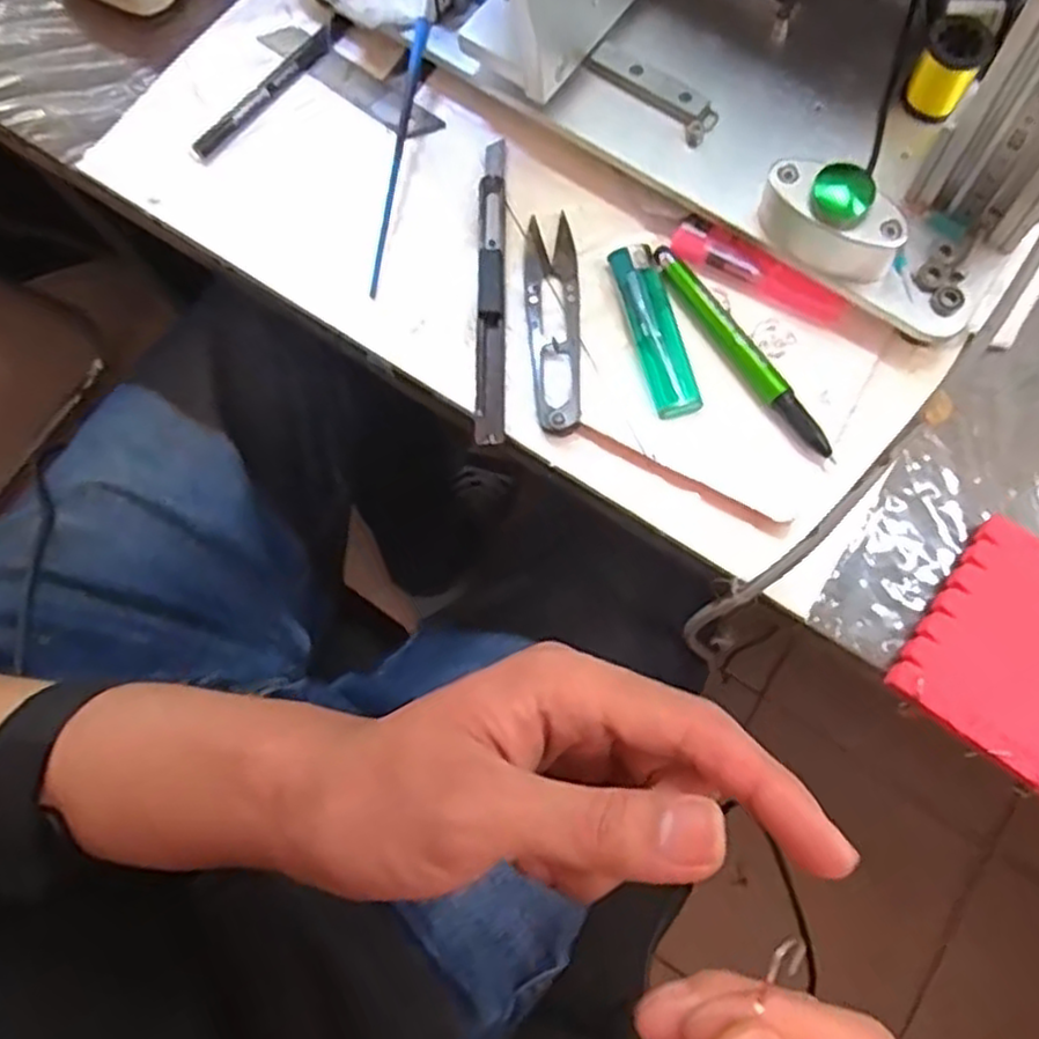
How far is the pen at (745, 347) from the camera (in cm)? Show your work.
Opposite edges: (654, 250), (829, 458)
Actual size across the line of sight ≈ 11.3 cm
Size in the image = sqrt((829 - 654)^2 + (458 - 250)^2) = 272 px
Focal length ≈ 810 px
Depth = focal length * actual size / size in the image = 810 * 11.3 / 272 = 33.7 cm
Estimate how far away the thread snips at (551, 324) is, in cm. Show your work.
Opposite edges: (561, 212), (568, 434)
Actual size across the line of sight ≈ 9.4 cm
Size in the image = sqrt((568 - 561)^2 + (434 - 212)^2) = 222 px
Depth = focal length * actual size / size in the image = 810 * 9.4 / 222 = 34.3 cm
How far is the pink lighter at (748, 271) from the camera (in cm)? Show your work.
Opposite edges: (675, 229), (844, 316)
Actual size across the line of sight ≈ 8.1 cm
Size in the image = sqrt((844 - 675)^2 + (316 - 229)^2) = 190 px
Depth = focal length * actual size / size in the image = 810 * 8.1 / 190 = 34.5 cm
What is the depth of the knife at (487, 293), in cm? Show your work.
Opposite edges: (491, 144), (489, 446)
Actual size across the line of sight ≈ 12.9 cm
Size in the image = sqrt((491 - 489)^2 + (446 - 144)^2) = 302 px
Depth = focal length * actual size / size in the image = 810 * 12.9 / 302 = 34.6 cm
